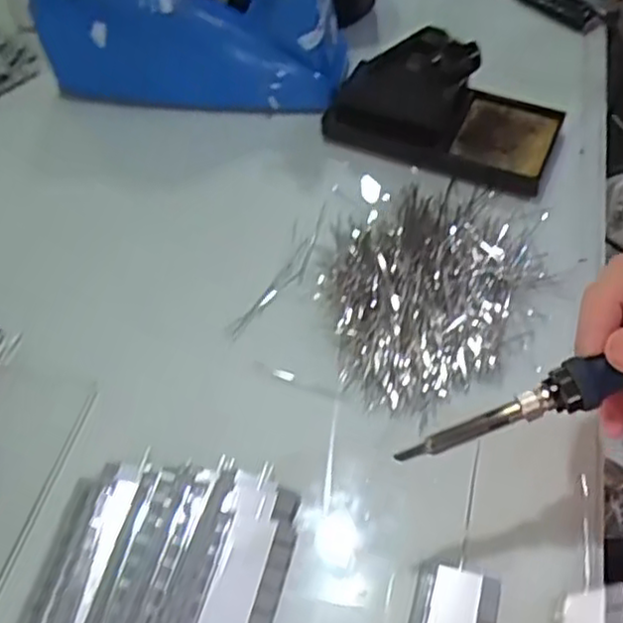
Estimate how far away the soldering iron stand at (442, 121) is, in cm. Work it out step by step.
Opposite edges: (342, 83), (555, 146)
True span ≈ 15.1 cm
Span in pixels = √((555 − 342)² + (146 − 83)²) = 222 px
Focal length ≈ 720 px
Depth = focal length × true span ÷ span in pixels = 720 × 15.1 ÷ 222 = 49.0 cm
